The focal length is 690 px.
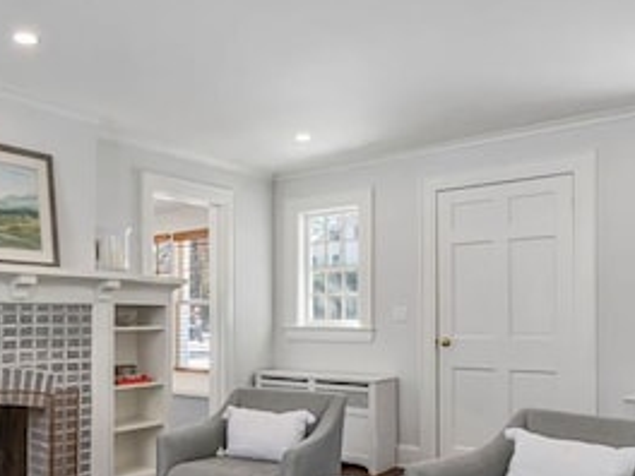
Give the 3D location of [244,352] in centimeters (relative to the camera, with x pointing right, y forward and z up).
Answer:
(-62, 555, -93)

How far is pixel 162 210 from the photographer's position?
255 inches

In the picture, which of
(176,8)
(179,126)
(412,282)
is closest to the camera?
(176,8)

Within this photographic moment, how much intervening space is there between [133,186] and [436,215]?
217cm

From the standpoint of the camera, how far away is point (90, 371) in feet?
12.7

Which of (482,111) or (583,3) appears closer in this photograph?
(583,3)

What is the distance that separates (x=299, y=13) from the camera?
116 inches

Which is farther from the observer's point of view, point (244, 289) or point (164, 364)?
point (244, 289)

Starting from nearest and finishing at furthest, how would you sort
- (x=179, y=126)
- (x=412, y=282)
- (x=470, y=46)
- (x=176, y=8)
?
(x=176, y=8) < (x=470, y=46) < (x=179, y=126) < (x=412, y=282)

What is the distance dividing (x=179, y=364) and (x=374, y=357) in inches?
75.5

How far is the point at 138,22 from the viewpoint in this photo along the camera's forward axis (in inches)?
115

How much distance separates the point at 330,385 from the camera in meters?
5.26

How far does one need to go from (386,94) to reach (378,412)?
225 centimetres

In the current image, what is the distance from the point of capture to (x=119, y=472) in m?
4.29

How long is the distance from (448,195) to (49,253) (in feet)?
9.31

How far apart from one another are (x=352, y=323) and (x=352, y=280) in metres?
0.34

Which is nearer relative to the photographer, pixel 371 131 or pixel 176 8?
pixel 176 8

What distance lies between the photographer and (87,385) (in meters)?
3.86

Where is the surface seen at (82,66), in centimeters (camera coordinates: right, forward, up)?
(-118, 335, 86)

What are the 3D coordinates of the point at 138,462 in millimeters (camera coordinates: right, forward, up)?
(-1218, 4469, -1521)

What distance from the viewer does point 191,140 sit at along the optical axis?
190 inches

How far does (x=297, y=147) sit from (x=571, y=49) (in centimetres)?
208

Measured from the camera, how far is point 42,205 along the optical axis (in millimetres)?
3717
